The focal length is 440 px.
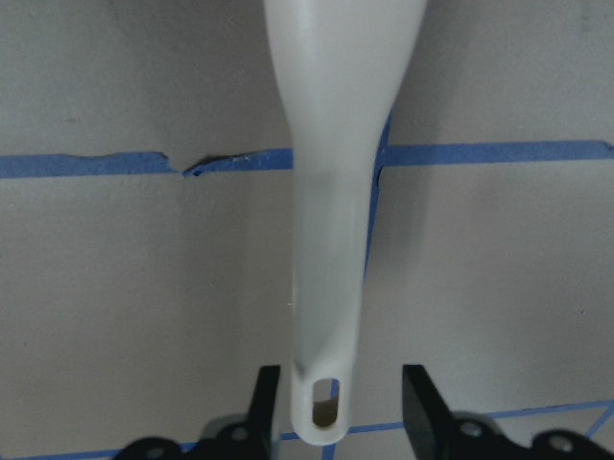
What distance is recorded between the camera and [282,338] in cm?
25.9

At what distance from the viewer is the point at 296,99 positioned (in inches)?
4.24

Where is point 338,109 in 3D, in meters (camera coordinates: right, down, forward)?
(0.006, -0.028, 0.106)

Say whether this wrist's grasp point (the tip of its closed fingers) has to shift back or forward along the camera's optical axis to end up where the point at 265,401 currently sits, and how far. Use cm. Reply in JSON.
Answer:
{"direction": "back", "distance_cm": 3.0}

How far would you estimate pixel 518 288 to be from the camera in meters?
0.254

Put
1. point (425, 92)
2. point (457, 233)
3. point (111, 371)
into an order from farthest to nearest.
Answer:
point (111, 371) → point (457, 233) → point (425, 92)

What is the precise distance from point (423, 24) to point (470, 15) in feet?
0.055

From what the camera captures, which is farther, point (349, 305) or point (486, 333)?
point (486, 333)

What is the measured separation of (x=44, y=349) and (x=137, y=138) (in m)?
0.146

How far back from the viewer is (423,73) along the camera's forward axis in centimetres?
16.5

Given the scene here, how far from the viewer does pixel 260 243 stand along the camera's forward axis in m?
0.211

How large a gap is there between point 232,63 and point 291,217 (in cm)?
7.3

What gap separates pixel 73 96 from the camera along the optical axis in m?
0.156

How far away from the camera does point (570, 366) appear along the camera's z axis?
1.043 feet

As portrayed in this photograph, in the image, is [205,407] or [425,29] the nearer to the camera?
[425,29]

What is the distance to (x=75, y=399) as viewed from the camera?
273 mm

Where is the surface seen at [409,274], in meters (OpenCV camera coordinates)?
(0.051, 0.025, 0.235)

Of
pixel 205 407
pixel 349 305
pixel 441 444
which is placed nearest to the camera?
pixel 441 444

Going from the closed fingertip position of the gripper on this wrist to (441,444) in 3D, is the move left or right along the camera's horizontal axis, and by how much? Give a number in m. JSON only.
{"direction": "right", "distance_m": 0.023}

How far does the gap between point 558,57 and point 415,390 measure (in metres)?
0.134

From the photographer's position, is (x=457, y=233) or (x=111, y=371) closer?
(x=457, y=233)

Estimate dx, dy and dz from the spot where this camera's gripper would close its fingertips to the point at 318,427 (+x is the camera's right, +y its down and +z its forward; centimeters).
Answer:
(-0.9, 1.4, 0.4)

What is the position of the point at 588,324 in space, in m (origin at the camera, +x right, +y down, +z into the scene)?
(0.178, 0.063, 0.286)

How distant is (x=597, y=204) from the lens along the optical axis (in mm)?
219

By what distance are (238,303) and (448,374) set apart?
16.2 centimetres

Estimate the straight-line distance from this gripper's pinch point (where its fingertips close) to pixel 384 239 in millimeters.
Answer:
82

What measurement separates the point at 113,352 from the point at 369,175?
0.647 ft
